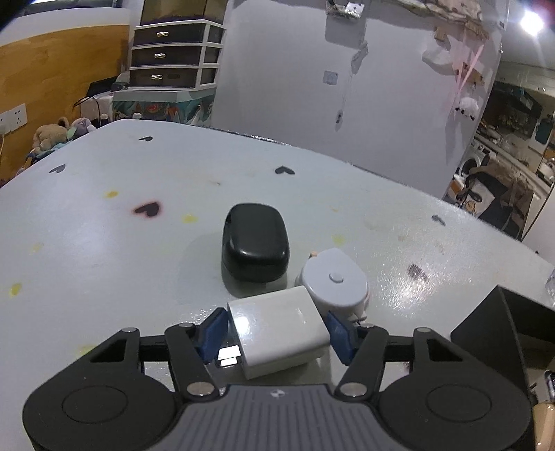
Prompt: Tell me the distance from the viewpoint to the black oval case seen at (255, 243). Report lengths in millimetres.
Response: around 186 mm

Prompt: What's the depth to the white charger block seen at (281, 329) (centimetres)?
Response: around 13.9 cm

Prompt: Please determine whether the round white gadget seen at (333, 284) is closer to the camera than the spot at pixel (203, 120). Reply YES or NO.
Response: YES

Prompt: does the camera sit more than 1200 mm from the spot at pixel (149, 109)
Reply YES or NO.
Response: NO

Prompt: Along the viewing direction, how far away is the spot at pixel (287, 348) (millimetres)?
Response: around 132 mm

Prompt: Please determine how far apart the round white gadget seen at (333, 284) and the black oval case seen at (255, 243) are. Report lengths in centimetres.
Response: around 6.3 cm

